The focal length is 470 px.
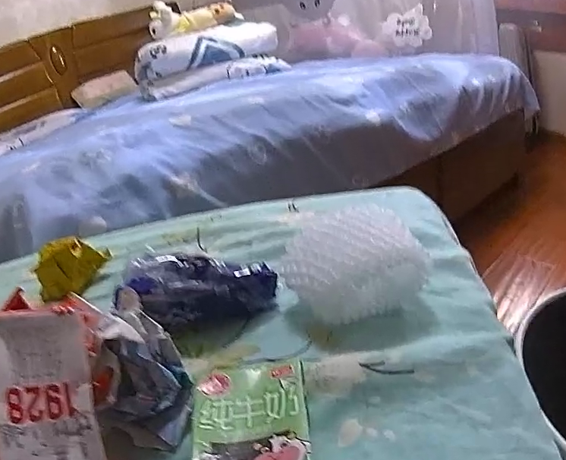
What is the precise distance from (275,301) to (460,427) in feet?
0.47

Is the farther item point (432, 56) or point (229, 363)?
point (432, 56)

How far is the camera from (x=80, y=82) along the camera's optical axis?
2.31m

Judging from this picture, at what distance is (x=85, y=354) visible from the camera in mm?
181

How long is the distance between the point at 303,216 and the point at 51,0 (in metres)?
2.51

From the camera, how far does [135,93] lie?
7.364ft

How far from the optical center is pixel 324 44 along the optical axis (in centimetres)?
216.0

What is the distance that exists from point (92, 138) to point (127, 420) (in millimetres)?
601

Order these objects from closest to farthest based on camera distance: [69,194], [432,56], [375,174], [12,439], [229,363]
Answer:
[12,439] < [229,363] < [69,194] < [375,174] < [432,56]

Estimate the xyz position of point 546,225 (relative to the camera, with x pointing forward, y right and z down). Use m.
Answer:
(1.352, 0.846, -0.069)

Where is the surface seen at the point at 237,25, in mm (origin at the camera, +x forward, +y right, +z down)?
(1856, -166, -884)

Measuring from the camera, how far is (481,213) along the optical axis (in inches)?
56.97

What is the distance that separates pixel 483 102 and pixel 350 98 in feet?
1.98

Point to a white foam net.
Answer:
[354,272]

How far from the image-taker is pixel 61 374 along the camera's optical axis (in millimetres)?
172

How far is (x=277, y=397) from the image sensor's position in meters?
0.17

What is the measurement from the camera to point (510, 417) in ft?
0.58

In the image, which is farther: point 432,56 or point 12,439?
point 432,56
